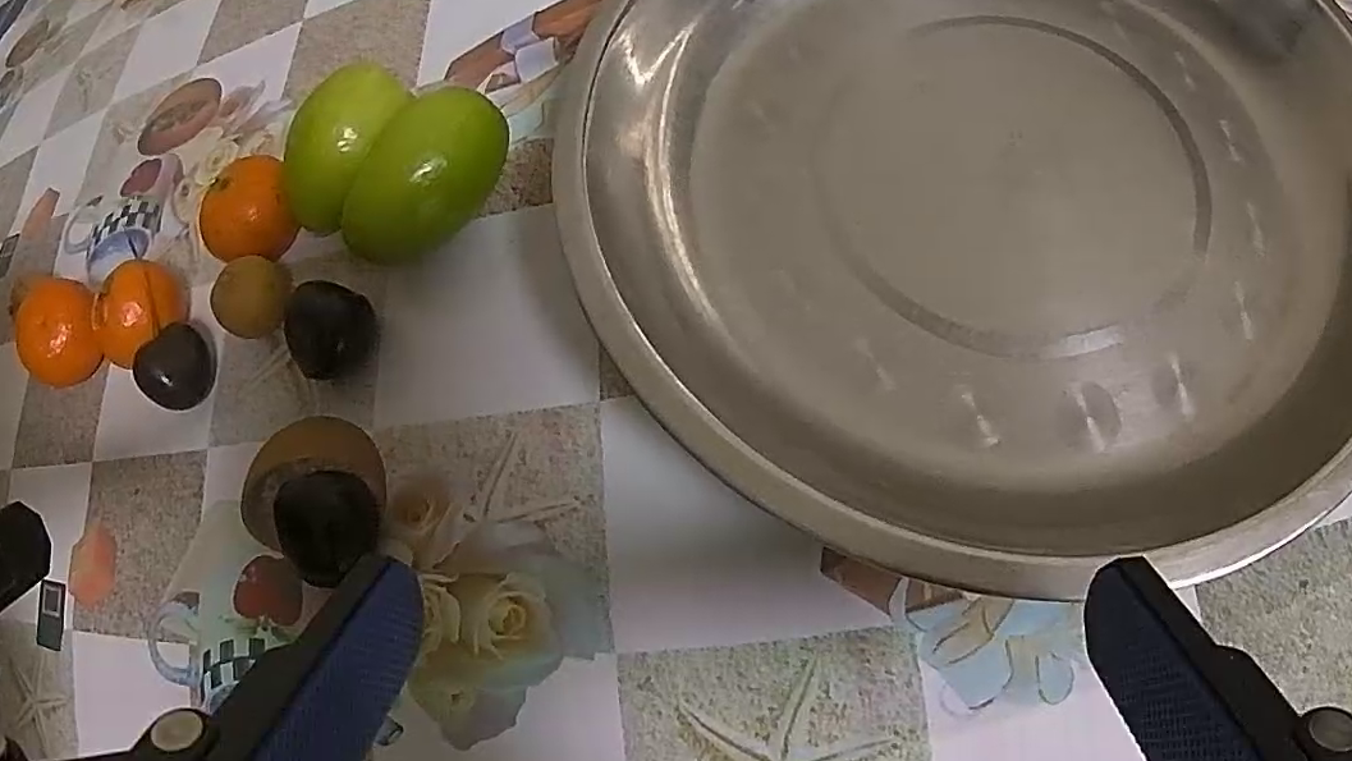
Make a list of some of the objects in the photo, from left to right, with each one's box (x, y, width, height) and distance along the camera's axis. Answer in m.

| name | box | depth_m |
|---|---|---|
| small orange fruit | [91, 260, 98, 108] | 0.197 |
| dark purple fruit | [132, 322, 84, 90] | 0.195 |
| small orange fruit | [198, 155, 100, 107] | 0.205 |
| small brown fruit | [211, 256, 81, 83] | 0.199 |
| dark purple fruit | [272, 469, 109, 119] | 0.168 |
| green fruit | [283, 61, 125, 172] | 0.201 |
| dark purple fruit | [283, 279, 96, 102] | 0.190 |
| green fruit | [342, 86, 167, 176] | 0.193 |

